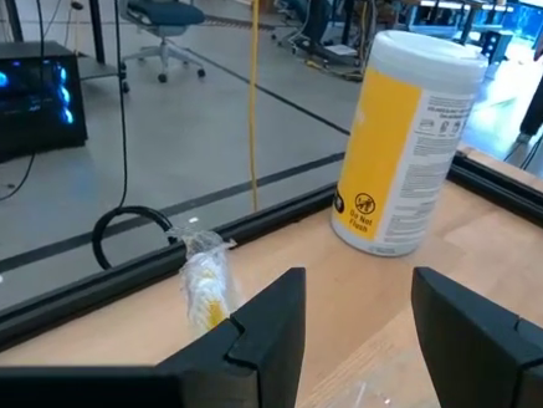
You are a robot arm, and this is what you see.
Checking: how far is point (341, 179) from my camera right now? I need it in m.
0.435
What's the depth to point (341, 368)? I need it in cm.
30.5
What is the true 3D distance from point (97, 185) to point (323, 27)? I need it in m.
3.317
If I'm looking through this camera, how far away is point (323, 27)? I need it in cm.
439.0
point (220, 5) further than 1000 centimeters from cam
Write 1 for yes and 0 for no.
0
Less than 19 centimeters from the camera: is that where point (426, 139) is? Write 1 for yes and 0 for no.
0
